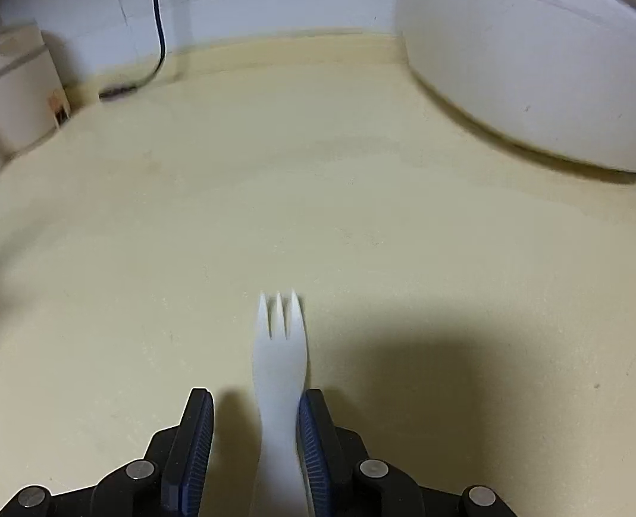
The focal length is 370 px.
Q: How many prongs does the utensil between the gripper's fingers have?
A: The utensil has three prongs.
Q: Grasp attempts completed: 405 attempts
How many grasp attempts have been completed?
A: A total of 405 grasp attempts have been completed.
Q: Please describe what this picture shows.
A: A pale fork lies between two dark gripper fingers on a cream surface, with a large white object at the upper right, a smaller white object at the upper left and a cable near the wall.
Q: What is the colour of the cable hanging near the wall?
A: Black
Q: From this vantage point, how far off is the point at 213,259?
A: That's 0.187 metres.
